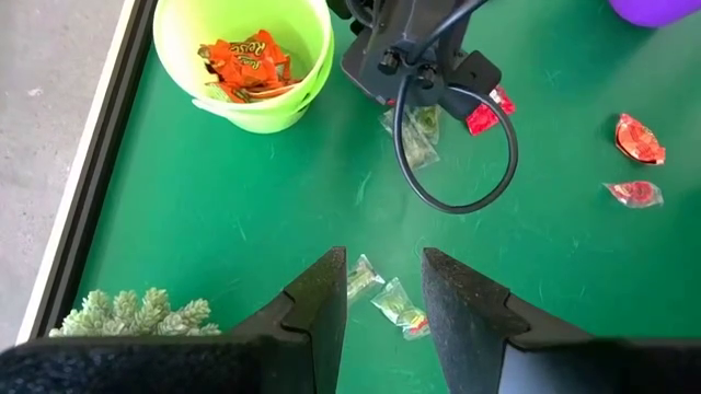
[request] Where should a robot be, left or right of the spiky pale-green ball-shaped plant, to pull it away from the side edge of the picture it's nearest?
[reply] right
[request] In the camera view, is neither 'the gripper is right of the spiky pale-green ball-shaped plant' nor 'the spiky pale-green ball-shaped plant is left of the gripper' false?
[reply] yes
